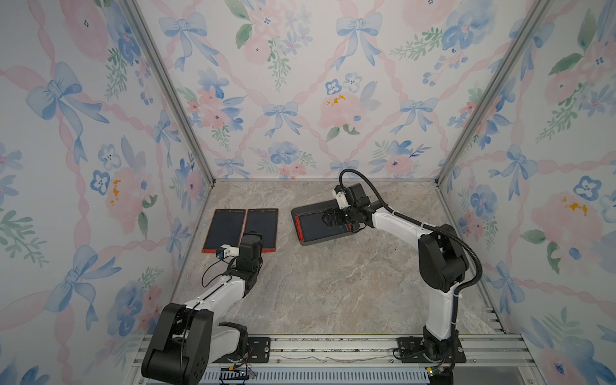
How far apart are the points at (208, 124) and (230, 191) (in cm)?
32.8
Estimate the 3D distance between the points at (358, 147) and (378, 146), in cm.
9.1
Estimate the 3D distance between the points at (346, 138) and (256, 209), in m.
0.528
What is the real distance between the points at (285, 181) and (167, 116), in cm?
56.7
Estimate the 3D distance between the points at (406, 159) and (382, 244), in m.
0.459
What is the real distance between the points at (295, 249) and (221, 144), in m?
0.587
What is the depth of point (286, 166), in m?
1.202
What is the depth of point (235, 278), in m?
0.630
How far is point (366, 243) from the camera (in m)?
1.005
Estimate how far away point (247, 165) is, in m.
1.198
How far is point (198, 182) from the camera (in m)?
1.155
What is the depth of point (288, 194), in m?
1.174
